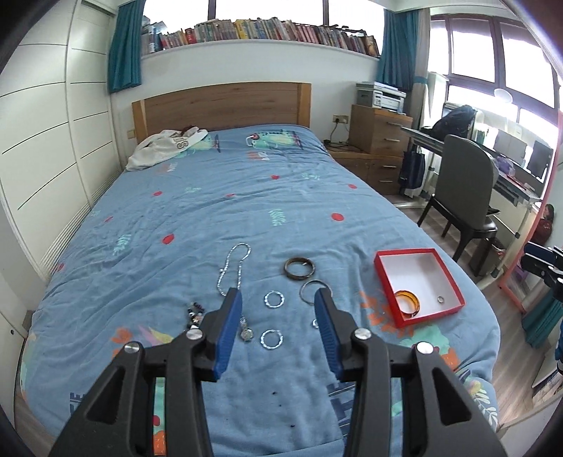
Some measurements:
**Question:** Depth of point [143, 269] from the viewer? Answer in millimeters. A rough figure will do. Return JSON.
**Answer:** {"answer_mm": 483}

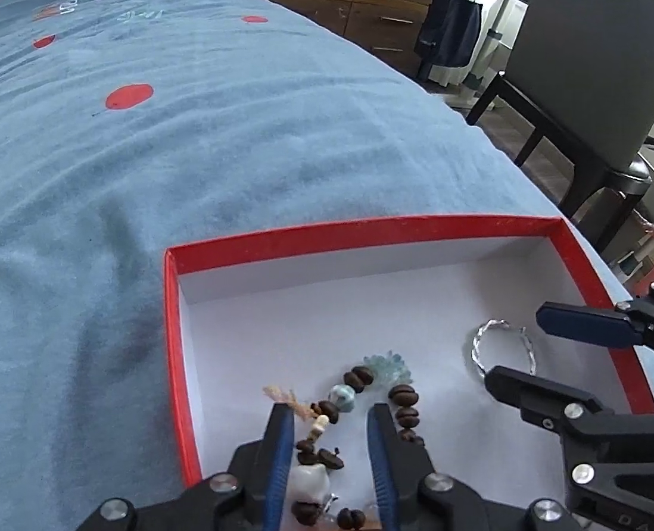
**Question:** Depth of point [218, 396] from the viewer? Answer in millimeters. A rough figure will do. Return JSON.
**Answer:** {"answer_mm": 129}

